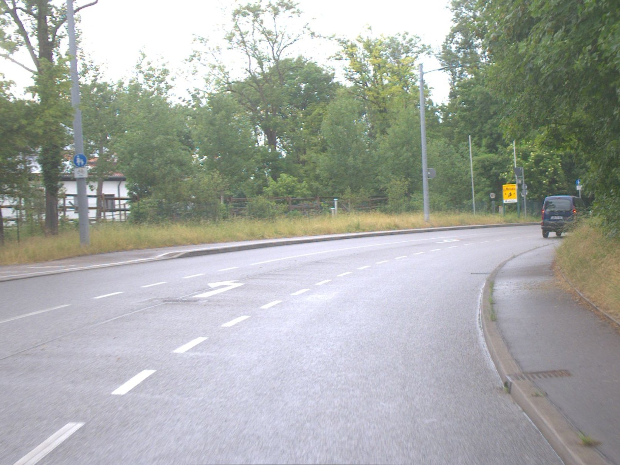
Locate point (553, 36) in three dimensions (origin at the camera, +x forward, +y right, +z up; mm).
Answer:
(18143, 3313, 2653)

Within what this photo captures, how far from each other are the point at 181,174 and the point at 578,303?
4132 cm

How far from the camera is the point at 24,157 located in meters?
36.1

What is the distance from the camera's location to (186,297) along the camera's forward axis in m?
21.1

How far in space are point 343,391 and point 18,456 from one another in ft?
12.1

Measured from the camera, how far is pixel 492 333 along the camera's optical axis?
16.0 meters

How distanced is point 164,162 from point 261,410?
159ft

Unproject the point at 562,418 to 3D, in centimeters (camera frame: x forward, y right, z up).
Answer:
(903, 171, -125)

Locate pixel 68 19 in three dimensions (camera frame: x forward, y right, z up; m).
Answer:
(44.86, -8.20, 7.17)

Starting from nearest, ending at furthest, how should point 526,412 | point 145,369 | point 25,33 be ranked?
point 526,412 → point 145,369 → point 25,33

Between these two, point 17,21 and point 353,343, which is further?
point 17,21

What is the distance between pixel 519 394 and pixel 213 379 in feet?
8.75

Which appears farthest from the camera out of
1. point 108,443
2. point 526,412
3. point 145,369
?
point 145,369

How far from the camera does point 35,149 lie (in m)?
37.6

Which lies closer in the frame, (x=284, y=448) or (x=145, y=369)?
(x=284, y=448)

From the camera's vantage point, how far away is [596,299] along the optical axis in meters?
17.7

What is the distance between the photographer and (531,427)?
365 inches

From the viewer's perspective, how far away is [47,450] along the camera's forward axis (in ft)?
26.6

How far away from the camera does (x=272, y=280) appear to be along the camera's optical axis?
25.6 metres

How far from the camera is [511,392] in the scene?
36.6 ft

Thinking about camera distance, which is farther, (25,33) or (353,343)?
(25,33)

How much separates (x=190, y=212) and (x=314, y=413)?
1890 inches

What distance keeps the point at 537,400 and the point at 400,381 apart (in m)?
2.12
